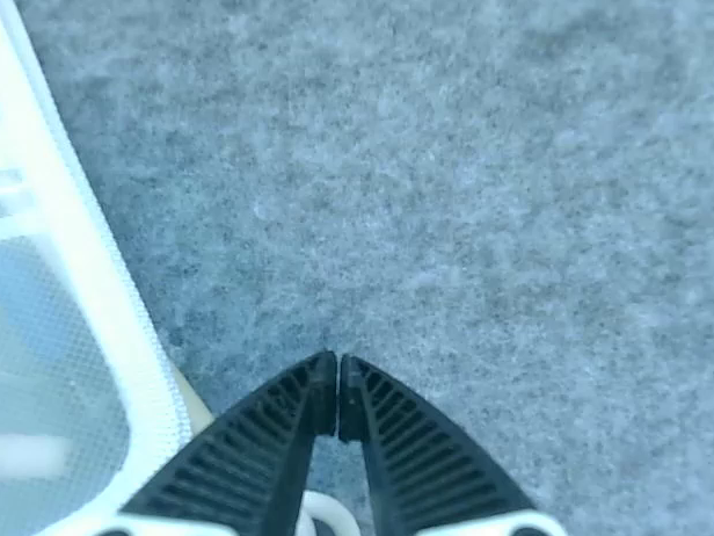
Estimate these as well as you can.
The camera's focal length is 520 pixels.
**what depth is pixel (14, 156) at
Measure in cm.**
Approx. 18.1 centimetres.

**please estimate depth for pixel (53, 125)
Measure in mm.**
Approx. 183 millimetres.

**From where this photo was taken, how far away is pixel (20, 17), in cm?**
Approx. 20.3 centimetres.

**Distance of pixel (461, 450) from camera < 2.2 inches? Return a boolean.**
False

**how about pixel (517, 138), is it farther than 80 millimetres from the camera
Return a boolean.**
True

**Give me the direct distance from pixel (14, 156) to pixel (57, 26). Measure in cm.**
Approx. 5.7 centimetres.

